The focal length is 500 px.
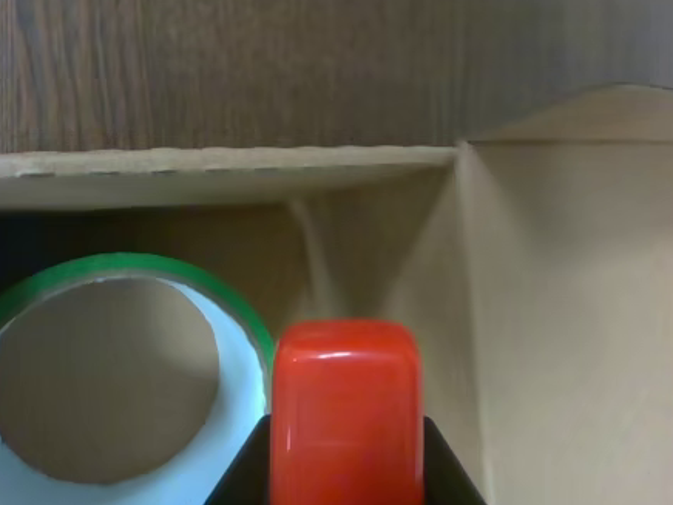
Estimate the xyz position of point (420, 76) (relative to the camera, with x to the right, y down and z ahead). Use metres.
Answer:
(0.042, -0.087, 0.246)

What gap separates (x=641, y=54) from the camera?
33.4 centimetres

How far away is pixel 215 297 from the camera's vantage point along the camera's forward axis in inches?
5.77

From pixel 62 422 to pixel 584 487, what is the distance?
0.171m

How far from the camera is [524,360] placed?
140mm

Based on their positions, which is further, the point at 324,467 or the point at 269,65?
the point at 269,65

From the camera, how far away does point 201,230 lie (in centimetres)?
19.6

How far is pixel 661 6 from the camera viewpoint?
0.346 m

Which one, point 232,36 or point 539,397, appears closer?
point 539,397

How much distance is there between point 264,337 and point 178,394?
0.057m

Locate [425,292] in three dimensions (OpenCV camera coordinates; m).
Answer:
(0.026, 0.012, 0.146)

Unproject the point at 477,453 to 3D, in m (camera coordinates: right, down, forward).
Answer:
(0.038, 0.055, 0.134)

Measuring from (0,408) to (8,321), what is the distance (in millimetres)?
58

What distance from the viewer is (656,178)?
170mm

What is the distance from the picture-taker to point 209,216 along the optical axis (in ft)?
0.647

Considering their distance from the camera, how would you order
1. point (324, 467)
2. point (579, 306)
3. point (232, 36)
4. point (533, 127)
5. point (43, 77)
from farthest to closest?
point (232, 36) → point (43, 77) → point (579, 306) → point (533, 127) → point (324, 467)

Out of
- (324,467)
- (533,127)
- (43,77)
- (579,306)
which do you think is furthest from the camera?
(43,77)

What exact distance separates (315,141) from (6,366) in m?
0.141

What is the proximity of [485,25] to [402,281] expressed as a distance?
0.594ft

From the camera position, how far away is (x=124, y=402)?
0.588ft

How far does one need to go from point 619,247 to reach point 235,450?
0.146m

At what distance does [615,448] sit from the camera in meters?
0.160

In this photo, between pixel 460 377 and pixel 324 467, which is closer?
pixel 324 467
